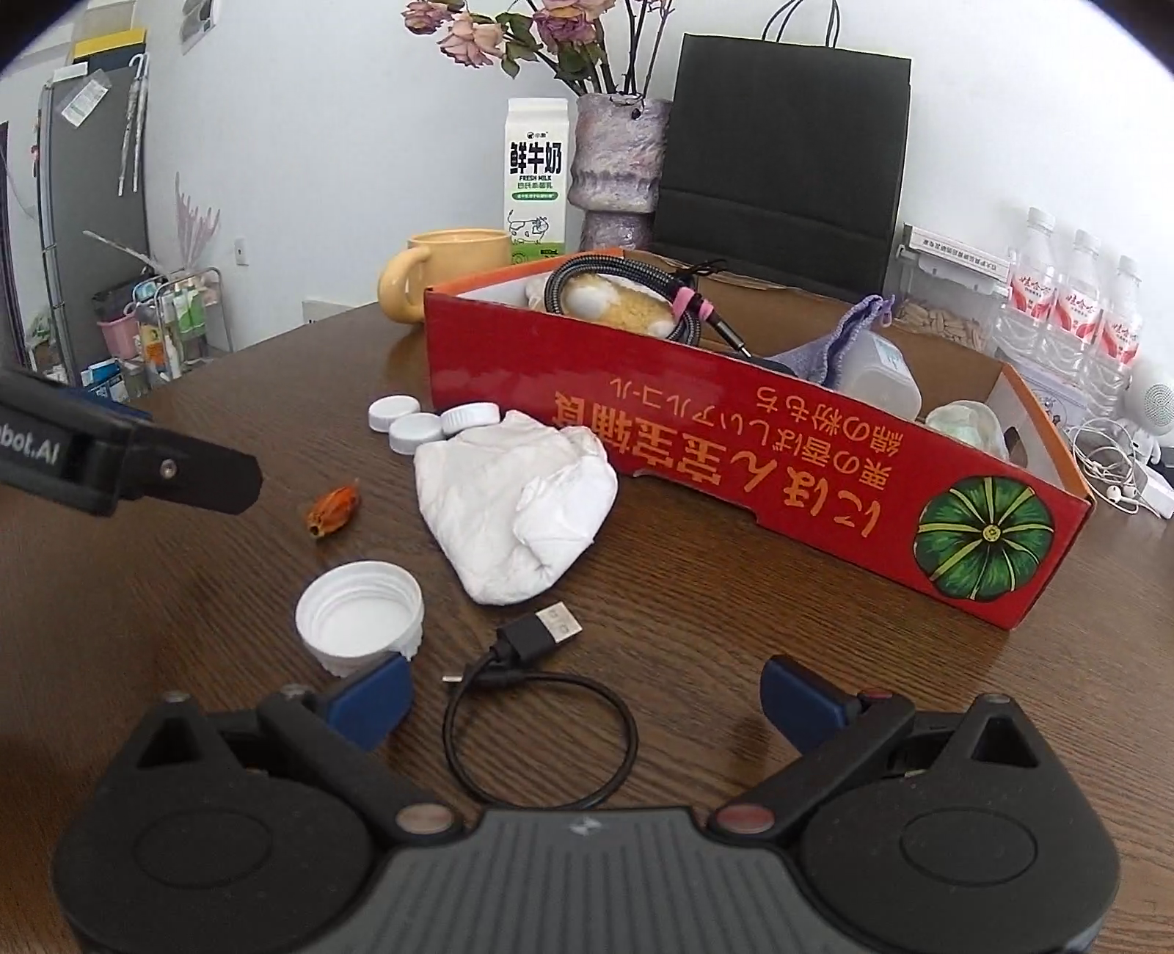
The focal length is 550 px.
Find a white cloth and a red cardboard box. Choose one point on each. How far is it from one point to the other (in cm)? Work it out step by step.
White cloth: pixel (514, 507), depth ≈ 20.2 cm
Red cardboard box: pixel (734, 441), depth ≈ 21.3 cm
Difference across the image ≈ 9.0 cm
Depth difference = 21.3 - 20.2 = 1.1 cm
Distance = sqrt(difference across the image^2 + depth difference^2) = sqrt(9.0^2 + 1.1^2) = 9.1 cm
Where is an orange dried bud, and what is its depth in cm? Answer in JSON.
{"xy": [334, 511], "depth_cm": 20.7}
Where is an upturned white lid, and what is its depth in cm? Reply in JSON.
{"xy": [360, 624], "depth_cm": 16.3}
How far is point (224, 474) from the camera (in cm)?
12.7
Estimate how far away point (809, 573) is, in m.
0.208
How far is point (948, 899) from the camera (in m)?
0.035
